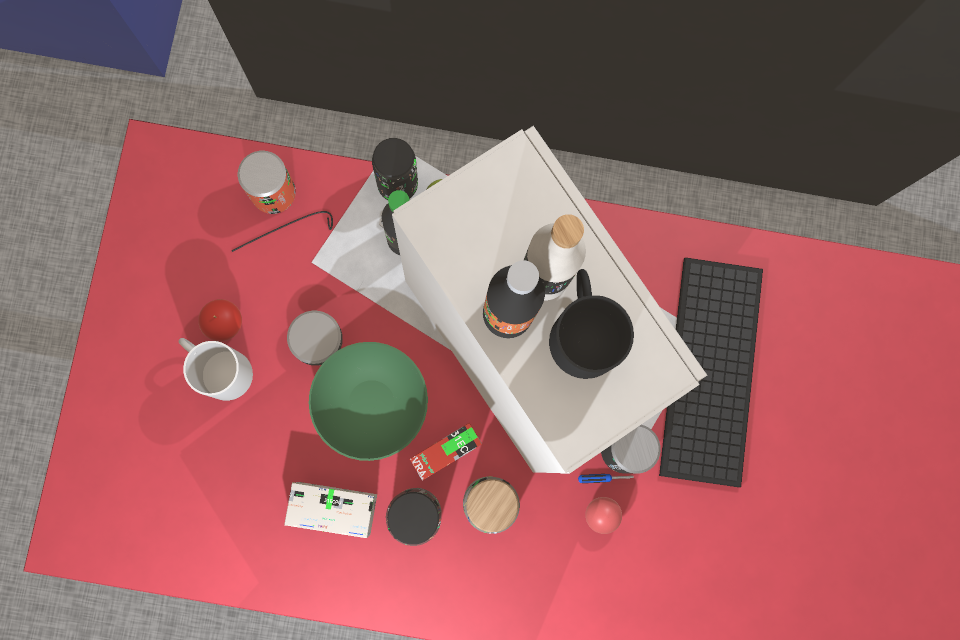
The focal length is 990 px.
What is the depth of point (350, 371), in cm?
158.1
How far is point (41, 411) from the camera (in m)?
2.361
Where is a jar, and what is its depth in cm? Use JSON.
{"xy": [491, 504], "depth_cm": 146.2}
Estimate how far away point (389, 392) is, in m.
1.589
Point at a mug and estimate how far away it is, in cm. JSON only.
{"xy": [216, 370], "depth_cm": 158.4}
